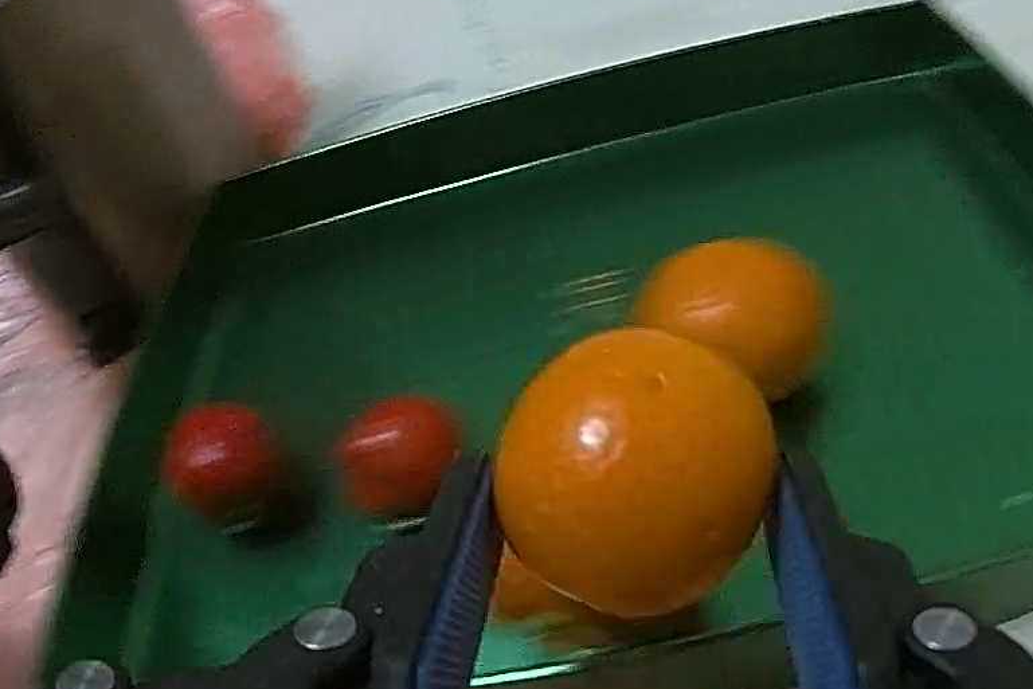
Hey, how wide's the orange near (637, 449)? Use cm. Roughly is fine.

Approximately 4 cm

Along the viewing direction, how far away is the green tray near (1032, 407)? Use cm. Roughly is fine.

Approximately 19 cm

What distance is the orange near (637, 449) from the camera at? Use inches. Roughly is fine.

Approximately 4 in

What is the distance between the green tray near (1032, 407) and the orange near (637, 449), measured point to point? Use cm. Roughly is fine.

Approximately 14 cm

